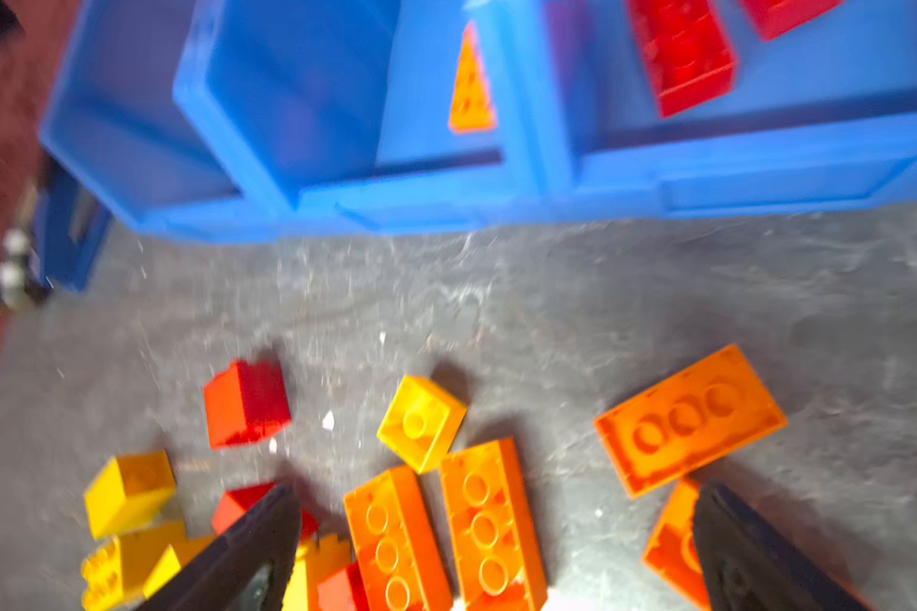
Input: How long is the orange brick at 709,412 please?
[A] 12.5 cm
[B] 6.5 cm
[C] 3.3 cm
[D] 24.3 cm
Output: [B]
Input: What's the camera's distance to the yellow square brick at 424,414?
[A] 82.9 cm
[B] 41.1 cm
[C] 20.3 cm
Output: [C]
